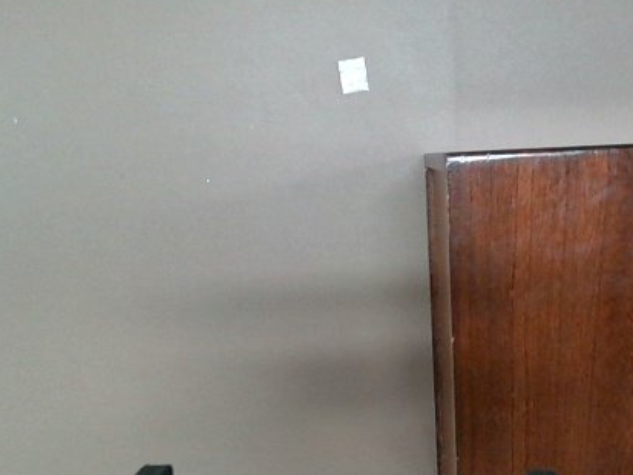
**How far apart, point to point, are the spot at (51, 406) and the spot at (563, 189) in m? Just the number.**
0.532

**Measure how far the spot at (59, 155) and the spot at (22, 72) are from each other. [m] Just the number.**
0.079

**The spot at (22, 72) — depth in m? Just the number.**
0.575

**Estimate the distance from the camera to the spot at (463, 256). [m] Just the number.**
0.348

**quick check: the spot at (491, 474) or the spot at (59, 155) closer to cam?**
spot at (491, 474)

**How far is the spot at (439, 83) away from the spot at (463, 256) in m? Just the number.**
0.243

